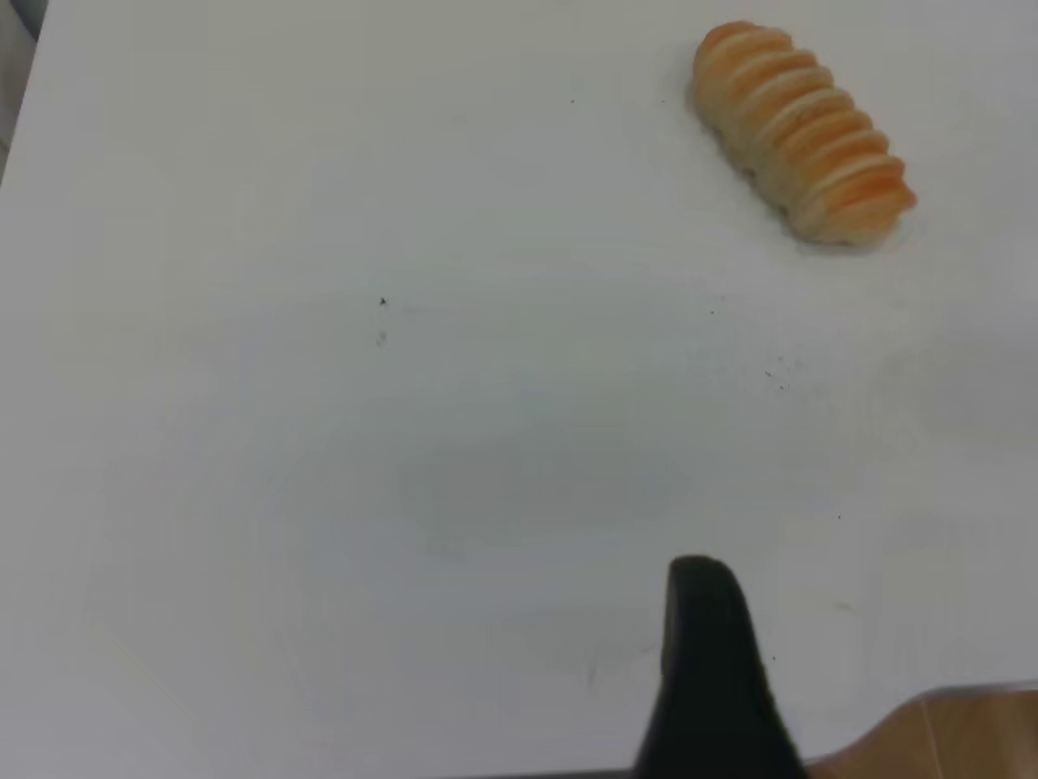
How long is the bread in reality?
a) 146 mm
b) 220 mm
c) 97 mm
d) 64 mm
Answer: a)
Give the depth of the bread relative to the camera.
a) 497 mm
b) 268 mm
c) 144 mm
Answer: a)
